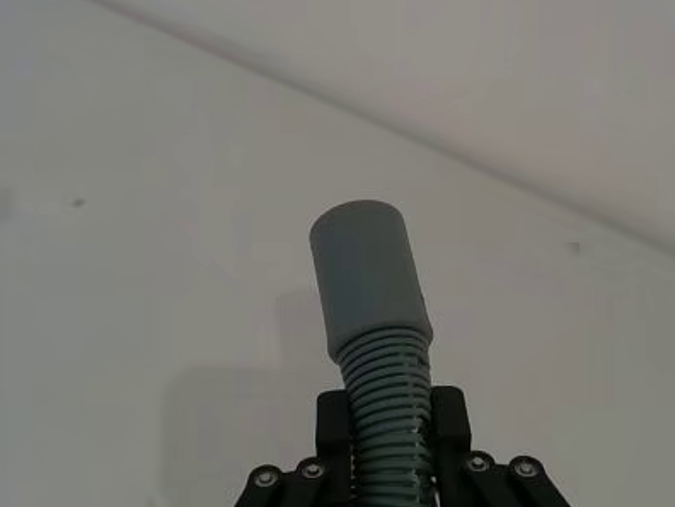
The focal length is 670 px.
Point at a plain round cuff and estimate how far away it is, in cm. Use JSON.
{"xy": [367, 272], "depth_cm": 16.8}
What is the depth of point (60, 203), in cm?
31.1
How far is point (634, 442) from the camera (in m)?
0.290
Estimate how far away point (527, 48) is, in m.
0.364
